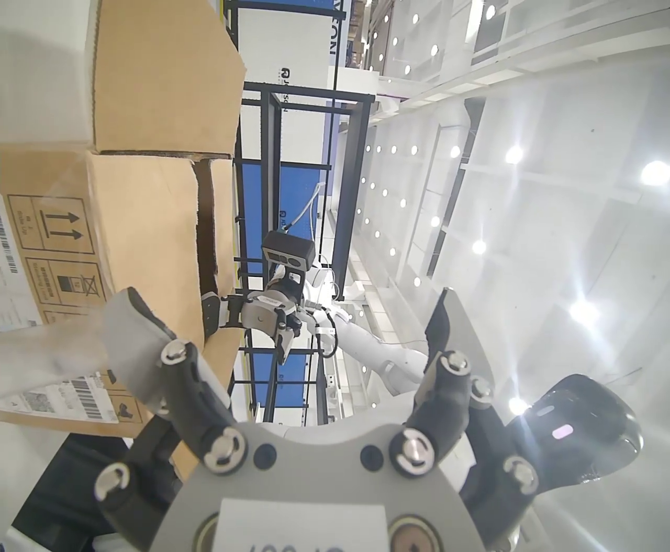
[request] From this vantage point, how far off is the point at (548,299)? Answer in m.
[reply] approximately 3.87 metres
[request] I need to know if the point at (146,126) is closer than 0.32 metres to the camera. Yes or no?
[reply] yes
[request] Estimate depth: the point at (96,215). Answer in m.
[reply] approximately 0.13 metres
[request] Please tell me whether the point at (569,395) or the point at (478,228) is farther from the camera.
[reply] the point at (478,228)
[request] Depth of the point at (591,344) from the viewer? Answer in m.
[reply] approximately 3.34 metres
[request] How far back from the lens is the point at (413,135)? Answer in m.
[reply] approximately 6.21 metres
